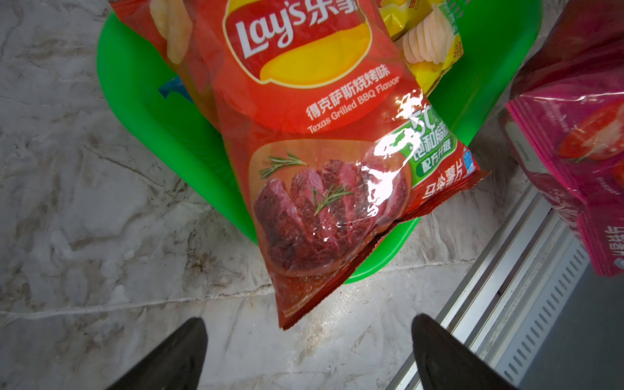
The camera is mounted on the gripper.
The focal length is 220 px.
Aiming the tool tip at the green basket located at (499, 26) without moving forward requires 21.1cm to the right and 14.0cm up.
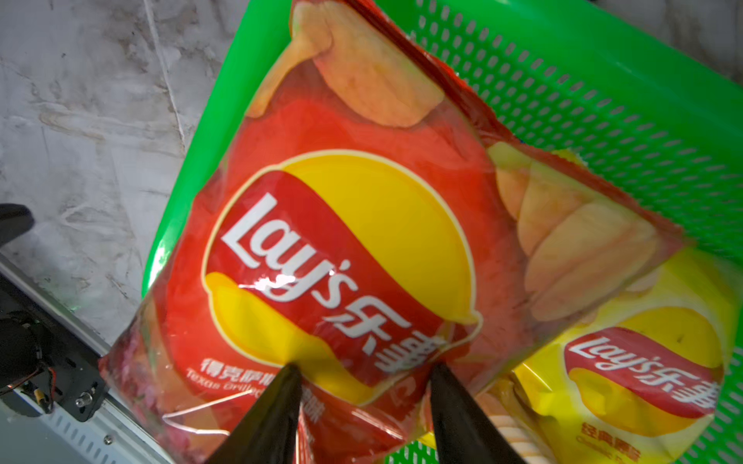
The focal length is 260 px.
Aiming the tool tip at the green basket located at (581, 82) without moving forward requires 10.0cm to the right and 9.1cm up.
